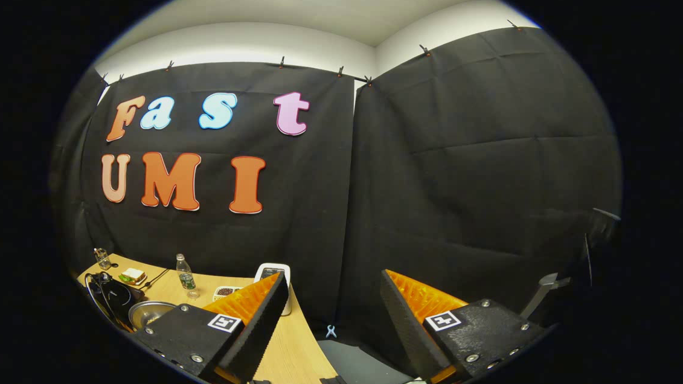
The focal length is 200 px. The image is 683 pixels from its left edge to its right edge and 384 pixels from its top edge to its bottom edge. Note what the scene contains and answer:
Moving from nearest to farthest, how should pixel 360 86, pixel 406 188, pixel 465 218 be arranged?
pixel 465 218 < pixel 406 188 < pixel 360 86

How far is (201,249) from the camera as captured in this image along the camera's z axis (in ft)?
2.493

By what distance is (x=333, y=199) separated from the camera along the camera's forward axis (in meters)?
0.951

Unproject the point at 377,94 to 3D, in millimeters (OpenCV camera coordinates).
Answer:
(202, -594, 941)

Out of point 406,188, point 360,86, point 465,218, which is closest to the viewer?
point 465,218

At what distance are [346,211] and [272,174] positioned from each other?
1.368ft

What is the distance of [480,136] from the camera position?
472 millimetres

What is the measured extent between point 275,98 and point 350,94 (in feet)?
1.368

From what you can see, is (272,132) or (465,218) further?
(272,132)

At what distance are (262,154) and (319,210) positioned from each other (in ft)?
1.303

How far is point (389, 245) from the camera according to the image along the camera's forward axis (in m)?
0.753

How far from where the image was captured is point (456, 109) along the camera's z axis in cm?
54.3

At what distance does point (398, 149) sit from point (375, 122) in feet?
0.849

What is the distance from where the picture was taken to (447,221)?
559 mm

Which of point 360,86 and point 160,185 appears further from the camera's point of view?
point 360,86

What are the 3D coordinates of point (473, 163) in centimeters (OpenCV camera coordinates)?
(39.6, -10.1, 49.6)

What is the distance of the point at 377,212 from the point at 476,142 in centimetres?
52.4

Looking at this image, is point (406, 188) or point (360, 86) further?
point (360, 86)

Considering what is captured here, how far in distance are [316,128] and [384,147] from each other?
13.64 inches

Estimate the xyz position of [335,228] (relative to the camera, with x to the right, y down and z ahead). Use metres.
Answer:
(-0.028, 0.201, 0.957)

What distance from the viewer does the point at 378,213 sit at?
2.742ft

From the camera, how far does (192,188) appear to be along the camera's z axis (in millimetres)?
728

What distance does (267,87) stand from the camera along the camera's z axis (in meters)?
0.829
